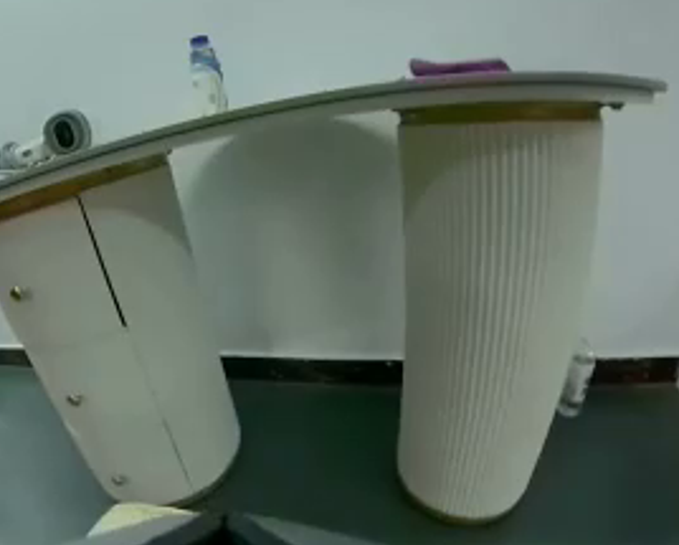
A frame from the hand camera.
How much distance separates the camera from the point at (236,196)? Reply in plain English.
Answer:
The range from the camera to the point at (236,196) is 38.1 inches.
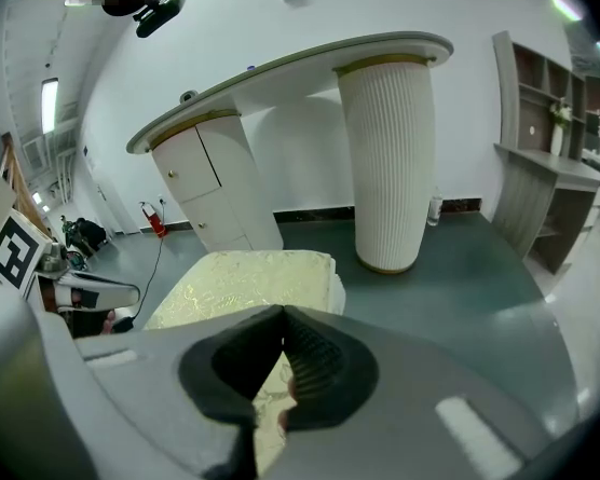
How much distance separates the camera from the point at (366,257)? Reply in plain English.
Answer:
The range from the camera to the point at (366,257) is 26.9 inches.
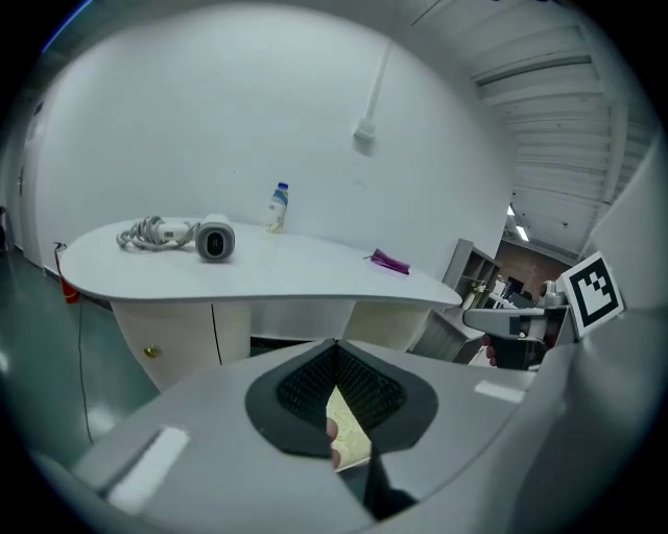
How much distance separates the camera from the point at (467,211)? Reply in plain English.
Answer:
The range from the camera to the point at (467,211) is 39.6 inches.
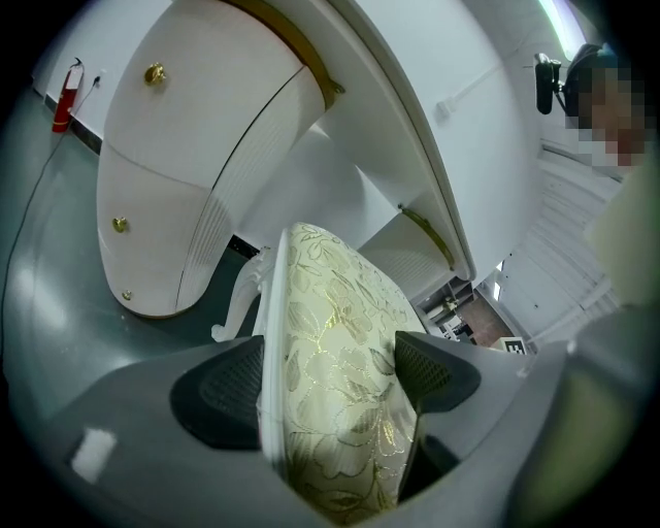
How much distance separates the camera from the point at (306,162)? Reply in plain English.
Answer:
The range from the camera to the point at (306,162) is 18.5 inches.
